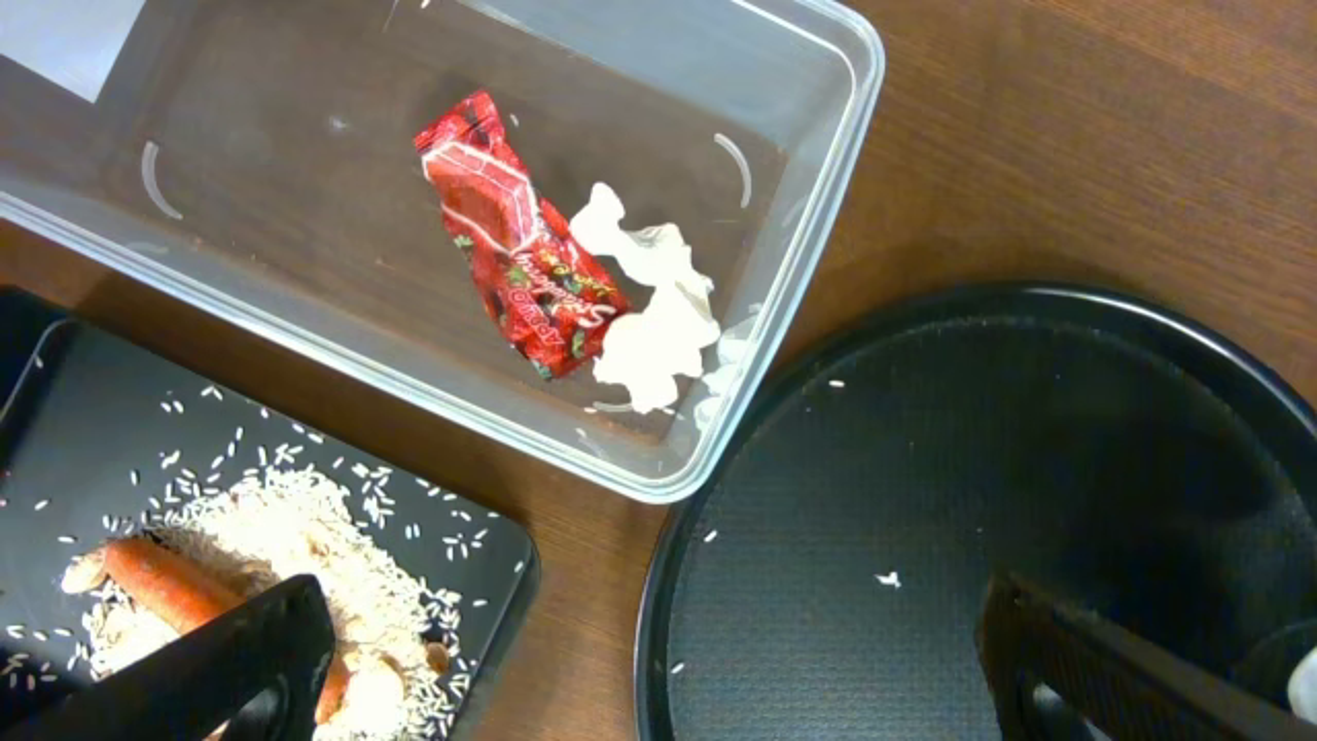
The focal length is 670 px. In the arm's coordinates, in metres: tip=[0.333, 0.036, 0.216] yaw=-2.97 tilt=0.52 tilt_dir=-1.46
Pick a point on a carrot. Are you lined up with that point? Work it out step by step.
Carrot: pixel (161, 579)
Going straight down, the gripper lands at: (642, 498)
Offset right in the picture ≈ -0.210 m
Offset up in the picture ≈ -0.047 m
Picture right, in the arm's axes = (cos(yaw), sin(yaw)) = (cos(-2.97), sin(-2.97)) = (-0.985, -0.171)
Picture up, in the arm's axes = (-sin(yaw), cos(yaw)) = (0.171, -0.985)
Move = offset right · picture right + offset up · picture up = -0.210 · (-0.985, -0.171) + (-0.047) · (0.171, -0.985) = (0.199, 0.082) m
Goal = tip + move = (0.333, 0.036) + (0.199, 0.082) = (0.532, 0.118) m
Length of the move = √(0.199² + 0.082²) = 0.215 m
Lined up (within 0.02 m)? 0.215 ≥ 0.02, so no
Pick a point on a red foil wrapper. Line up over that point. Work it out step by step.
Red foil wrapper: pixel (550, 295)
Going straight down, the gripper lands at: (642, 498)
Offset right in the picture ≈ -0.042 m
Offset up in the picture ≈ 0.083 m
Picture right, in the arm's axes = (cos(yaw), sin(yaw)) = (cos(-2.97), sin(-2.97)) = (-0.985, -0.171)
Picture up, in the arm's axes = (-sin(yaw), cos(yaw)) = (0.171, -0.985)
Move = offset right · picture right + offset up · picture up = -0.042 · (-0.985, -0.171) + 0.083 · (0.171, -0.985) = (0.056, -0.075) m
Goal = tip + move = (0.333, 0.036) + (0.056, -0.075) = (0.389, -0.039) m
Length of the move = √(0.056² + (-0.075)²) = 0.094 m
Already lined up (within 0.02 m)? 0.094 ≥ 0.02, so no
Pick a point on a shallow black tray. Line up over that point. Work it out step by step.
Shallow black tray: pixel (1031, 431)
Going straight down, the gripper lands at: (642, 498)
Offset right in the picture ≈ 0.192 m
Offset up in the picture ≈ 0.022 m
Picture right, in the arm's axes = (cos(yaw), sin(yaw)) = (cos(-2.97), sin(-2.97)) = (-0.985, -0.171)
Picture up, in the arm's axes = (-sin(yaw), cos(yaw)) = (0.171, -0.985)
Move = offset right · picture right + offset up · picture up = 0.192 · (-0.985, -0.171) + 0.022 · (0.171, -0.985) = (-0.185, -0.055) m
Goal = tip + move = (0.333, 0.036) + (-0.185, -0.055) = (0.148, -0.019) m
Length of the move = √((-0.185)² + (-0.055)²) = 0.193 m
Already lined up (within 0.02 m)? 0.193 ≥ 0.02, so no
